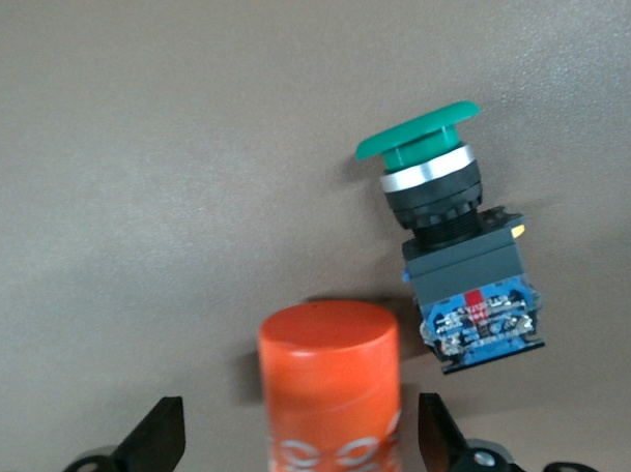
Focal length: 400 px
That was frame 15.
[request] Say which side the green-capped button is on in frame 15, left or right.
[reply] right
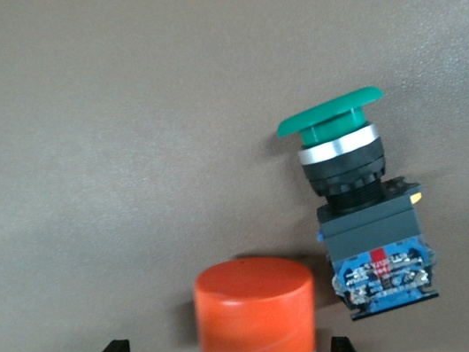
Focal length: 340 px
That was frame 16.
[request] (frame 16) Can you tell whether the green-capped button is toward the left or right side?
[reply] right
